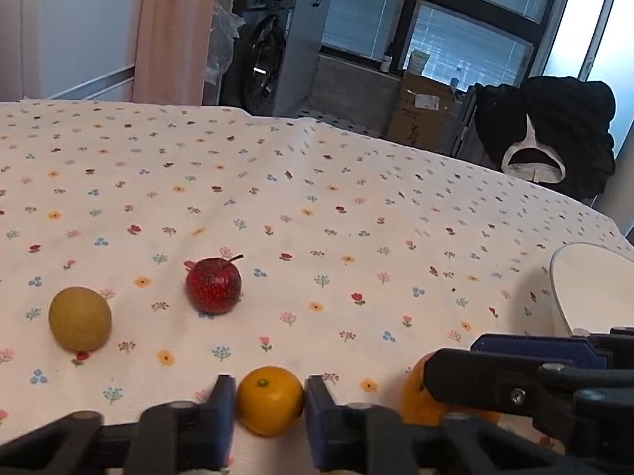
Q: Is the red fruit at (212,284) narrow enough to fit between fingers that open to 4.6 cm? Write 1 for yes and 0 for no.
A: 1
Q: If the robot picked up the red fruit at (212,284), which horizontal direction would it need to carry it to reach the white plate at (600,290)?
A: right
